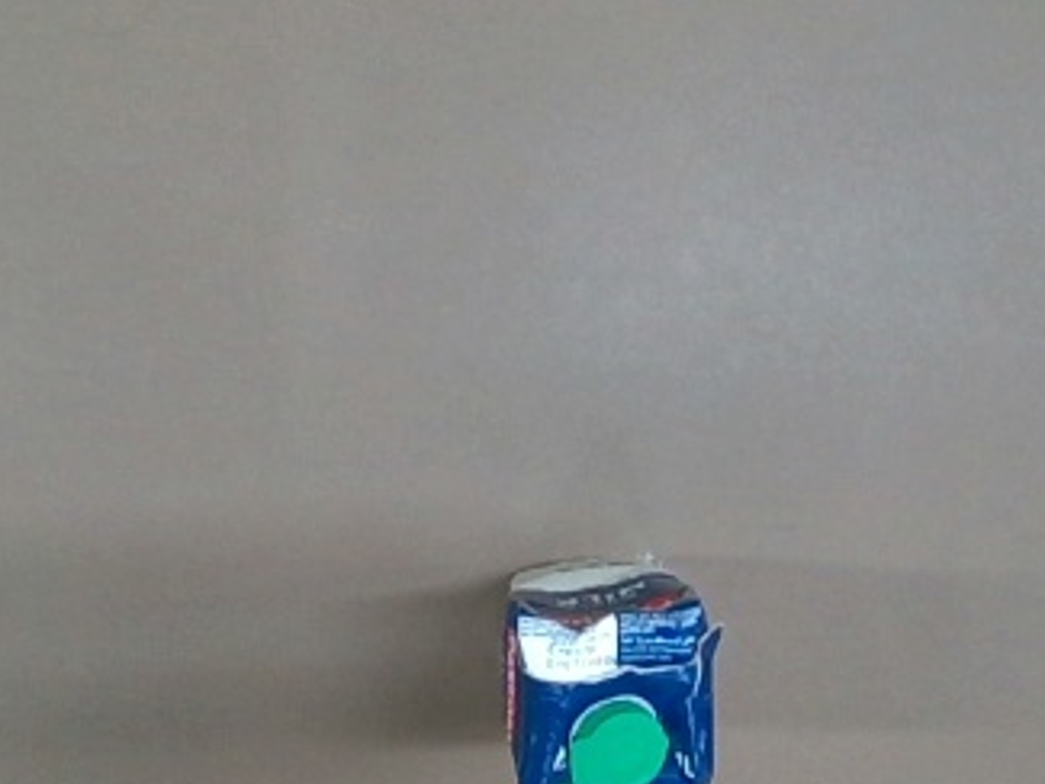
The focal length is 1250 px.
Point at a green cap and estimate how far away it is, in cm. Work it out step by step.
Position in the image: (622, 740)
Opposite edges: (570, 745), (667, 745)
Apparent span = 667 - 570 = 97 px
Physical span ≈ 3.3 cm
Distance from the camera = focal length · physical span / apparent span = 1250 · 3.3 / 97 = 42.5 cm
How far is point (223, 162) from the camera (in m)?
0.609
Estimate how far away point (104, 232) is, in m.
0.611
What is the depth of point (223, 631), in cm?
62.3
